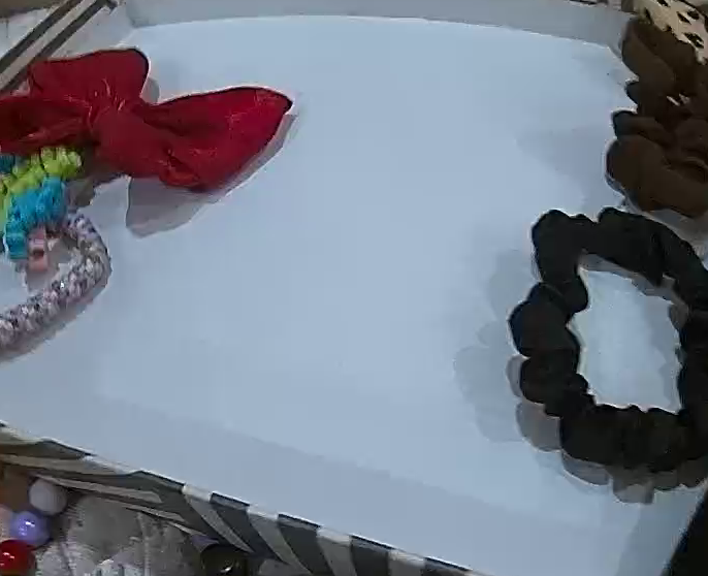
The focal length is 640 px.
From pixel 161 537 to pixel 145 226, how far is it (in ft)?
0.313

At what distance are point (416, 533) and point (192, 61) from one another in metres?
0.207

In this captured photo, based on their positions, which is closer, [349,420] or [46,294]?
[349,420]

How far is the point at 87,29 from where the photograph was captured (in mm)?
256

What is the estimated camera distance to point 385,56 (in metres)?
0.233

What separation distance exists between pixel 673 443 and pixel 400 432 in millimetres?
59

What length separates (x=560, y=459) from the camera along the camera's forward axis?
0.126 meters

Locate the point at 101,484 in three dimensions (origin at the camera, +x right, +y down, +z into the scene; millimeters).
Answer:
(-47, 36, 108)

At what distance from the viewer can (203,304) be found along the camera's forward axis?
161mm

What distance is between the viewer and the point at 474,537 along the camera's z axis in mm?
118

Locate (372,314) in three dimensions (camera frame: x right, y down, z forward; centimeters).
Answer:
(0.4, 0.6, 15.4)

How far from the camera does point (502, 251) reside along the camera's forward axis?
164 millimetres

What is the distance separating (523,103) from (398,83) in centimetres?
4.4

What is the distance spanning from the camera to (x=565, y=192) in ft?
0.578

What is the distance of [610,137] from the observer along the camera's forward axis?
19.2 centimetres

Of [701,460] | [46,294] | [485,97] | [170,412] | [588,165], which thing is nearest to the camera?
[701,460]

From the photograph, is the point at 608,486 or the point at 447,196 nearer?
the point at 608,486

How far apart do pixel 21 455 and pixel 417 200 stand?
12.2 cm

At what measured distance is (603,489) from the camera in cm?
12.1

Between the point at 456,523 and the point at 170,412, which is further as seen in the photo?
the point at 170,412

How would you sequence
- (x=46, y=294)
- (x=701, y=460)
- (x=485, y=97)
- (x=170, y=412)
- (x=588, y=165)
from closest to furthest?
(x=701, y=460) < (x=170, y=412) < (x=46, y=294) < (x=588, y=165) < (x=485, y=97)

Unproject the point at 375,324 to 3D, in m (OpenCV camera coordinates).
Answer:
(0.005, 0.009, 0.152)

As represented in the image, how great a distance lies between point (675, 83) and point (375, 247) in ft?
0.321
